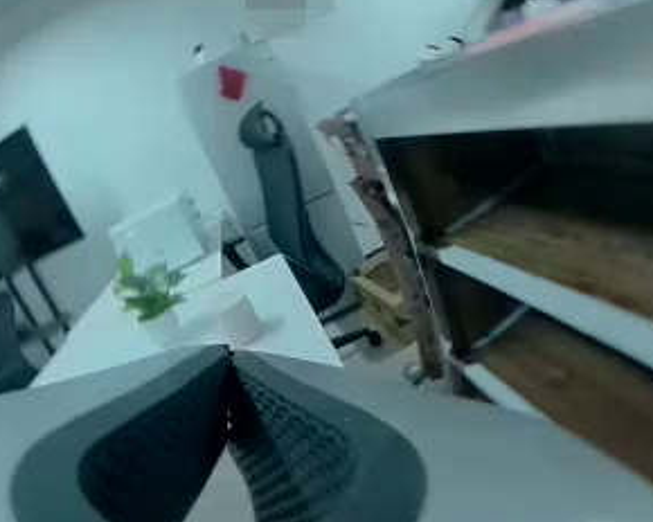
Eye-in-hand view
When the spot at column 379, row 10 and the cup at column 228, row 318 are compared by camera distance, the farther is the spot at column 379, row 10.
When the spot at column 154, row 172 and the spot at column 82, row 349 are compared by camera distance, the farther is the spot at column 154, row 172.
When the spot at column 66, row 250 and the spot at column 3, row 244 are compared by camera distance, the farther is the spot at column 66, row 250.
When the spot at column 334, row 106 and the spot at column 215, row 113 are compared by camera distance, the farther is the spot at column 334, row 106.
